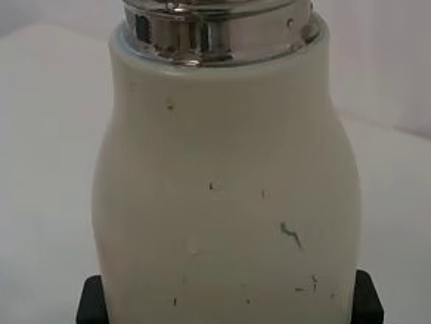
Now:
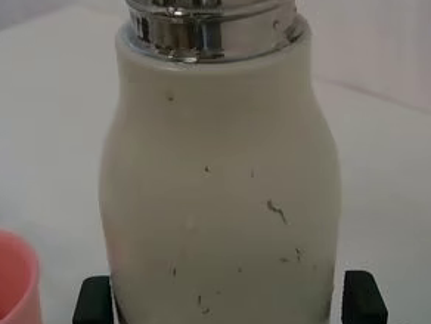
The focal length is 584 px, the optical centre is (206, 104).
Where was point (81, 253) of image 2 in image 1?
[41, 288]
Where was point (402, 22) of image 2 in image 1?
[365, 40]
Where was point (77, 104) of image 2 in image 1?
[42, 127]
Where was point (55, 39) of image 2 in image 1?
[22, 57]
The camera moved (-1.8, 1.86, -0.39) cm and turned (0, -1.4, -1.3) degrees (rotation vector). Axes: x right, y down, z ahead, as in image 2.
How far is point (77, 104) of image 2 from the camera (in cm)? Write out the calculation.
Match in image 1: (42, 127)
Lens distortion: small
Corrected for the turn = (42, 127) rotated by (0, 1.4, 1.3) degrees = (57, 123)
Disparity in x = 57 - 77 = -20 px
Pixels from centre = 57 - 206 = -149 px
Depth = (focal length * move right - pixels from centre * move ahead) / disparity = (584 * (-1.8) - (-149) * (-0.39)) / (-20) = (-1051.2 - 58.11) / (-20) = -1109.31 / (-20) = 55.5 cm
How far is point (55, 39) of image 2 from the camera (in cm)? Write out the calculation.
Match in image 1: (22, 57)
Lens distortion: small
Corrected for the turn = (22, 57) rotated by (0, 1.4, 1.3) degrees = (39, 53)
Disparity in x = 39 - 55 = -16 px
Pixels from centre = 39 - 206 = -167 px
Depth = (focal length * move right - pixels from centre * move ahead) / disparity = (584 * (-1.8) - (-167) * (-0.39)) / (-16) = (-1051.2 - 65.13) / (-16) = -1116.33 / (-16) = 69.8 cm
